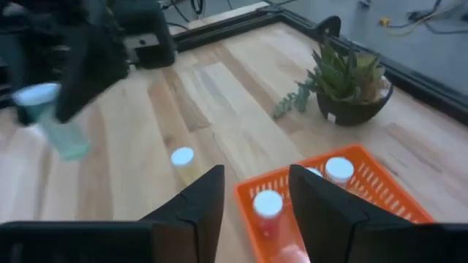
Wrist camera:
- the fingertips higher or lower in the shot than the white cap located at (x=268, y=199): higher
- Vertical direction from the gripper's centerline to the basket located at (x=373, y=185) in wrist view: down
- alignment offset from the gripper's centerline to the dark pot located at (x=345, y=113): right 14.3 cm; down 3.5 cm
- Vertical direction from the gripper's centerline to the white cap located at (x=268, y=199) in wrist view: down
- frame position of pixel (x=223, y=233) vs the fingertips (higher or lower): lower
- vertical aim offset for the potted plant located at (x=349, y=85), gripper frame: up 0.7 cm
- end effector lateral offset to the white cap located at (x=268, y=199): right 2.1 cm
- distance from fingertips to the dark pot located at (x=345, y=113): 26.6 cm
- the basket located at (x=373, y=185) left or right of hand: right
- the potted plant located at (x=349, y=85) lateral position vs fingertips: right 13.6 cm
